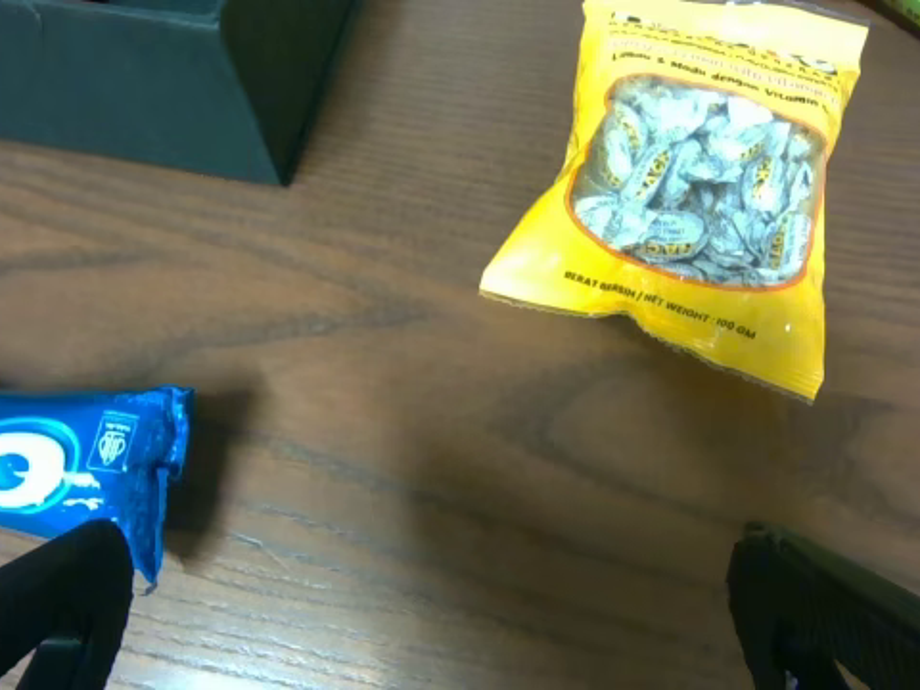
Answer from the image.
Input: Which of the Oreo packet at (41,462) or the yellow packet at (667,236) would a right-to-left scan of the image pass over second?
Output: the Oreo packet
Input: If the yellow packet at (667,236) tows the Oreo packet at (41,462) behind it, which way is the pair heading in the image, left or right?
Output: right
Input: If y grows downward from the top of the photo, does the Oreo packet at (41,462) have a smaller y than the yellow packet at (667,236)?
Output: no
